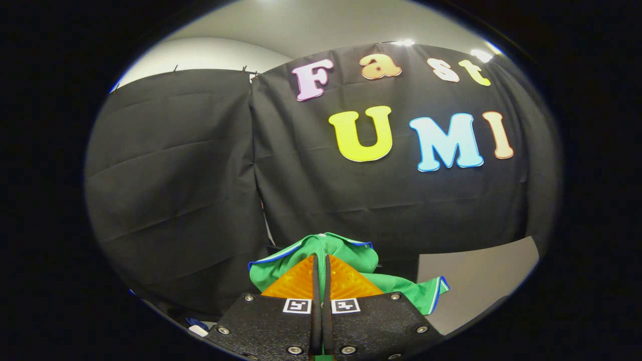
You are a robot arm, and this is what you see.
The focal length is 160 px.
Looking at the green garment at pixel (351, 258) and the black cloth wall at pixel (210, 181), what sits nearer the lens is the green garment.
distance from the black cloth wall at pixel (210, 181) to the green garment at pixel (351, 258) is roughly 833 mm
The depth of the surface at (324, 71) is 754 mm.
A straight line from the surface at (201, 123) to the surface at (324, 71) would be 794 mm long.
